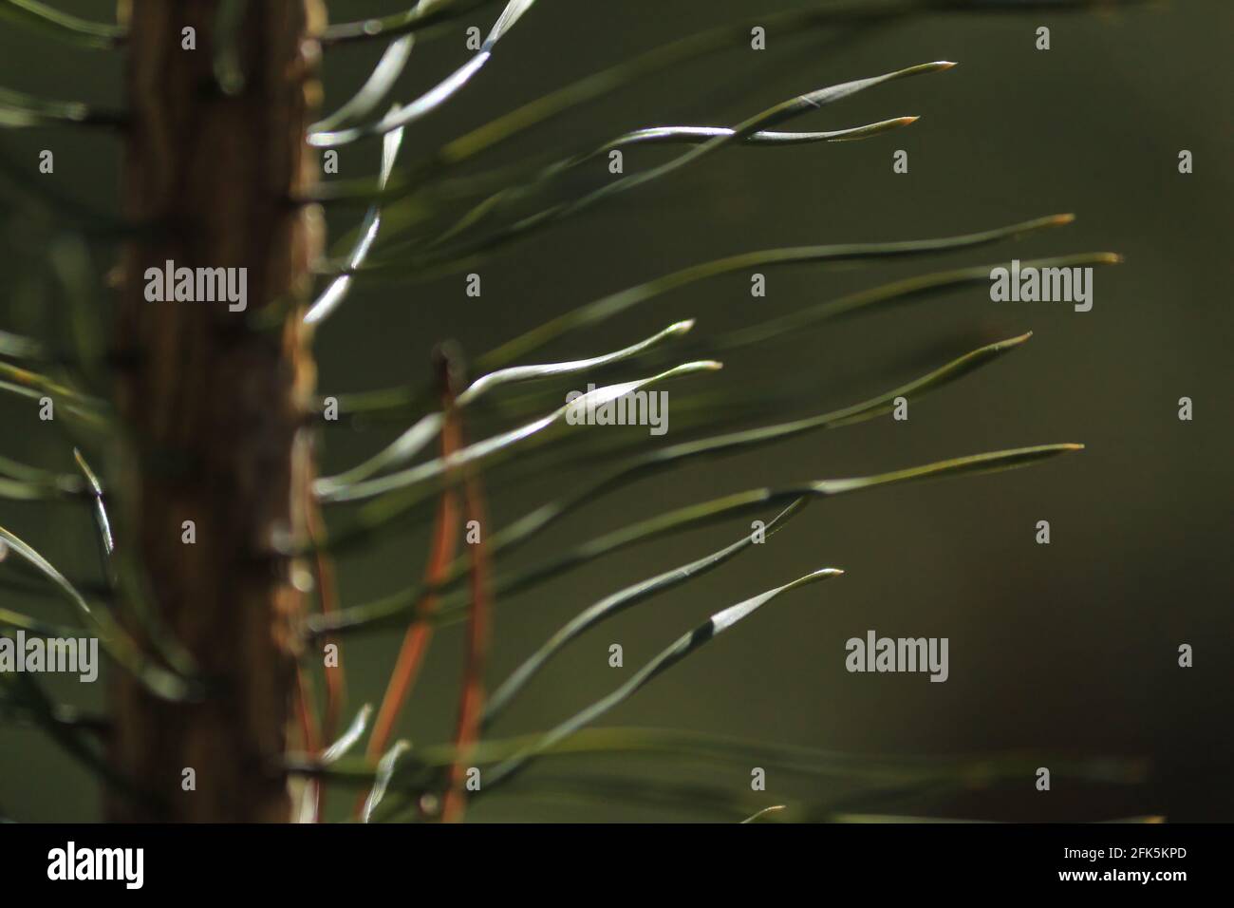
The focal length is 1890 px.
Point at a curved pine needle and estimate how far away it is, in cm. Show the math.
Pixel: (760, 757)
Opposite edges: (291, 757), (1143, 769)
Size in the image = √((1143 − 291)² + (769 − 757)²) = 852 px
True size ≈ 5.2 cm
Depth = focal length × true size / size in the image = 1890 × 5.2 / 852 = 11.5 cm
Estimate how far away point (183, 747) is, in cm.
10.9
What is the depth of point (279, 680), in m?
0.111
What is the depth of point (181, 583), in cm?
11.0
